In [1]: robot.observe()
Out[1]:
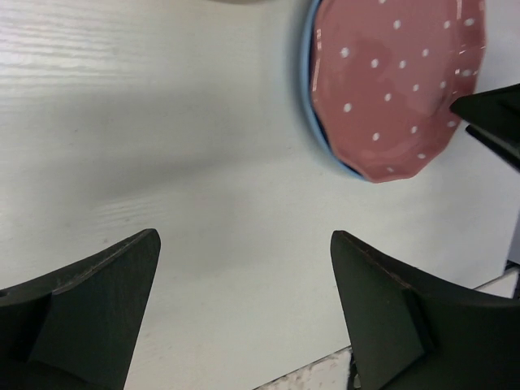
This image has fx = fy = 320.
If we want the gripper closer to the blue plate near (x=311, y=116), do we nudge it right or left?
Right

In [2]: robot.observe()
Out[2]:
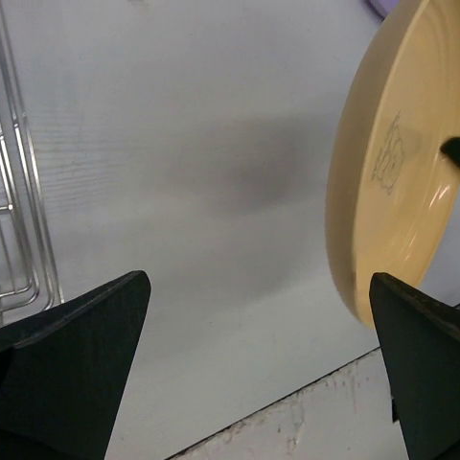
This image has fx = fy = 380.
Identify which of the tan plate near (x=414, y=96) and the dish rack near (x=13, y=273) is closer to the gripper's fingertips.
The tan plate

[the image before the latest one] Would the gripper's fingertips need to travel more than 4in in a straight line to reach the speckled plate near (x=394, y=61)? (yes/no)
Yes

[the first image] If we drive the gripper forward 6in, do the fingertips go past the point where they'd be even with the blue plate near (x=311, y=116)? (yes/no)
Yes

